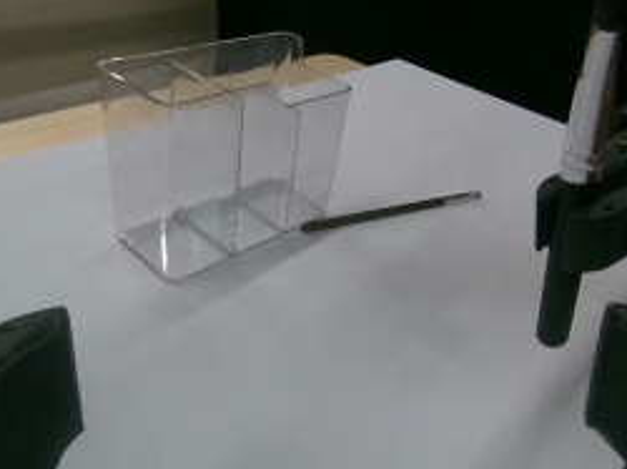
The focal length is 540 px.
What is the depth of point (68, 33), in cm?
138.8
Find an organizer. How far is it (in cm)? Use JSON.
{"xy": [224, 116], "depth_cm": 24.9}
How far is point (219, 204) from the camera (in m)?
0.281
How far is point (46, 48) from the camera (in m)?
1.373
